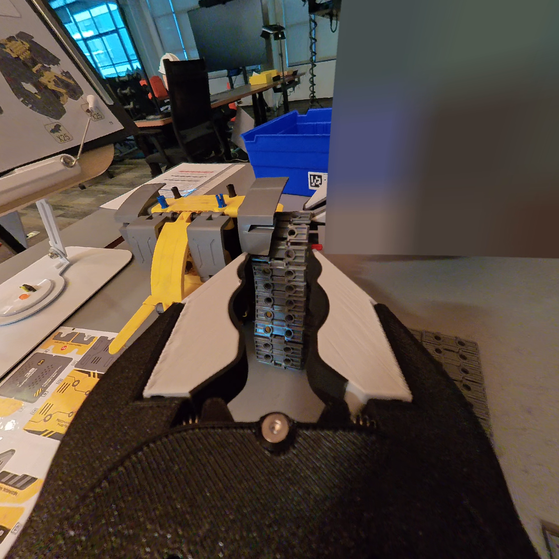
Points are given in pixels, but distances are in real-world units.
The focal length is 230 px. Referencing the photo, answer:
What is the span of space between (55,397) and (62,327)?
9.3 centimetres

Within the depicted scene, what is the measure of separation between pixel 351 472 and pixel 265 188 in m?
0.145

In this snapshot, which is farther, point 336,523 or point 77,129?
point 77,129

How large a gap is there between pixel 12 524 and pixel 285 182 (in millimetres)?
272

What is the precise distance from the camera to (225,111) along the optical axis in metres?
2.494

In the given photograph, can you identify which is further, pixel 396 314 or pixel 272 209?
pixel 396 314

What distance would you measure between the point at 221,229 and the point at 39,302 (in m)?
0.304

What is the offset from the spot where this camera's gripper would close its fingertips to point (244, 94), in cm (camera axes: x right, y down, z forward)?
(-39.6, -206.2, 247.6)

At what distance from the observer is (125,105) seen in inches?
75.77

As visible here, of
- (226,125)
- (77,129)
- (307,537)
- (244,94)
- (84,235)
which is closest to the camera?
(307,537)

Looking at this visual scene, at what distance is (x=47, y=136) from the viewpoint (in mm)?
226

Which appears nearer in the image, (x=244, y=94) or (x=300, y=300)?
(x=300, y=300)

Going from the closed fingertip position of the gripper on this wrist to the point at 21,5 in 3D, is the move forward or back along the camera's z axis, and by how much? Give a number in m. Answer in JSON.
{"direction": "forward", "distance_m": 0.072}

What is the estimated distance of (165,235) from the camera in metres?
0.152

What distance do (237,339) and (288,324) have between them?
92mm

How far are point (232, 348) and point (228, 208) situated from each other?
109mm

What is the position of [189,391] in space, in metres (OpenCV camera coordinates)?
(-0.024, 0.030, 0.063)

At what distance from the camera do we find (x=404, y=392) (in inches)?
2.49

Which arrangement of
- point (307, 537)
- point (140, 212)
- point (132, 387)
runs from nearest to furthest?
point (307, 537) → point (132, 387) → point (140, 212)

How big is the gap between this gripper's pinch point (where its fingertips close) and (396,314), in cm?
13.9

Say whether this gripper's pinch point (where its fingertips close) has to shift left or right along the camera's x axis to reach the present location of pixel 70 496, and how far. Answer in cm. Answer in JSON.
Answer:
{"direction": "left", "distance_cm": 4.0}

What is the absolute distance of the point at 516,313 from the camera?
0.207 m

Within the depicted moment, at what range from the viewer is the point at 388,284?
0.824 feet

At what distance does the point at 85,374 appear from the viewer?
0.706 feet

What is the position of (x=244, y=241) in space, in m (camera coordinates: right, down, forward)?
(-0.022, -0.024, 0.145)

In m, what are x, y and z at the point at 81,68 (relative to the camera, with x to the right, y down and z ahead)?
(-0.222, -0.236, 0.263)

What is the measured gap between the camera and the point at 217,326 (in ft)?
0.274
